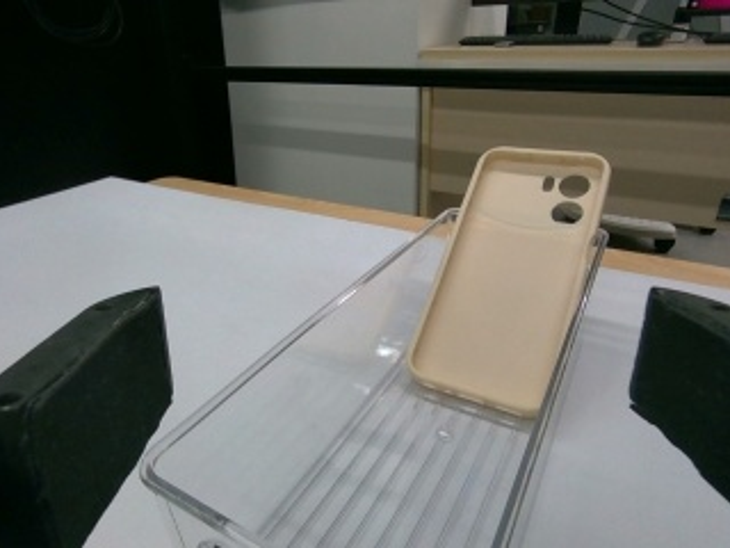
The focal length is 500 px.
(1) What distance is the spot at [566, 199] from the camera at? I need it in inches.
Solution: 12.1 in
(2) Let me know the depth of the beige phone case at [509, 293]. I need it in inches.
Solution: 11.1 in
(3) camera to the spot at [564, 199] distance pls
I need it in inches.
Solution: 12.1 in
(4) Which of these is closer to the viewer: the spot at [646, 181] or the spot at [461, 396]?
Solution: the spot at [461, 396]
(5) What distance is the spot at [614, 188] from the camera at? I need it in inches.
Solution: 52.9 in
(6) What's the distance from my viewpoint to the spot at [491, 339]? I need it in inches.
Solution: 10.6 in
